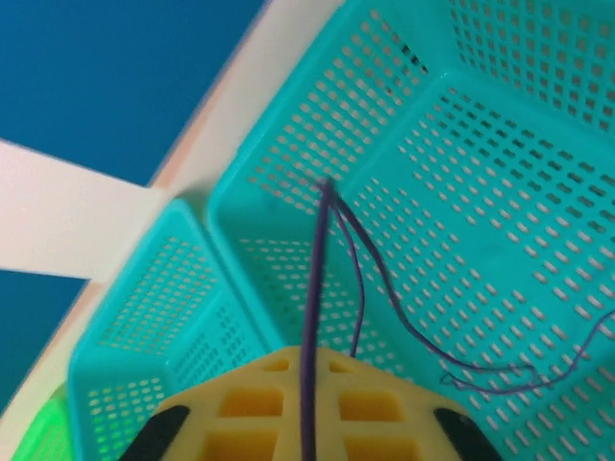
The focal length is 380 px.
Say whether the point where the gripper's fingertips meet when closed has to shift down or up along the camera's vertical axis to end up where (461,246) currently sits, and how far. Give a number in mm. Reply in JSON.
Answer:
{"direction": "up", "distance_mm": 22}

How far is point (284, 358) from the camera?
0.083 metres

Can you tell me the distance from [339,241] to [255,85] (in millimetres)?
160

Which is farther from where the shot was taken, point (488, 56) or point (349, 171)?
point (349, 171)

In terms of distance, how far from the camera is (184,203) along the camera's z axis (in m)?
0.345

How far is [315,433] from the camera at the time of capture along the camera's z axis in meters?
0.058

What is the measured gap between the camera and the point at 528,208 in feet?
0.852

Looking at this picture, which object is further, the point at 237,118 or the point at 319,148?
the point at 237,118

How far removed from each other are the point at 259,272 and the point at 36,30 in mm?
215

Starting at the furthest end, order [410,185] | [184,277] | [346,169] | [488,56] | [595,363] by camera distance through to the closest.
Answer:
[184,277]
[346,169]
[410,185]
[488,56]
[595,363]

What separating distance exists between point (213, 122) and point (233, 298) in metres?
0.164

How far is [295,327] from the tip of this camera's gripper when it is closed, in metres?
0.161

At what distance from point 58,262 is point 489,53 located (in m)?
0.409

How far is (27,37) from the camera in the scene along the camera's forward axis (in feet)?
0.784

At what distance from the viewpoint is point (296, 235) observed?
0.353 m

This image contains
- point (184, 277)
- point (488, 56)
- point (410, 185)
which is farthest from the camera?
point (184, 277)

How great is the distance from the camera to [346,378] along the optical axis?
7.4cm

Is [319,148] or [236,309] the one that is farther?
[319,148]

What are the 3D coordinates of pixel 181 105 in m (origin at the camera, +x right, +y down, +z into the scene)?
(-0.104, -0.105, 0.315)

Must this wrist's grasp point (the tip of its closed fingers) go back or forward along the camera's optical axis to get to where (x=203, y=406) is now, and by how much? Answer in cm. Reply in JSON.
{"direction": "back", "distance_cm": 3.0}

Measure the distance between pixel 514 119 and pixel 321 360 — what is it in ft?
0.887

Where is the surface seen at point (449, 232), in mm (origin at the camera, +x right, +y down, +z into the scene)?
(111, 2, 290)

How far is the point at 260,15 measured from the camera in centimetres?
30.0

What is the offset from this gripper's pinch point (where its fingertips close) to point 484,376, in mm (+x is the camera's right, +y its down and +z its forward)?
(120, 65, 160)

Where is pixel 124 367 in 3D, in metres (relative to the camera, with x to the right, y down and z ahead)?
(-0.213, 0.161, 0.440)

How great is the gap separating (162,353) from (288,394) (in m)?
0.448

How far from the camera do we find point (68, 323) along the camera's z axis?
0.411 m
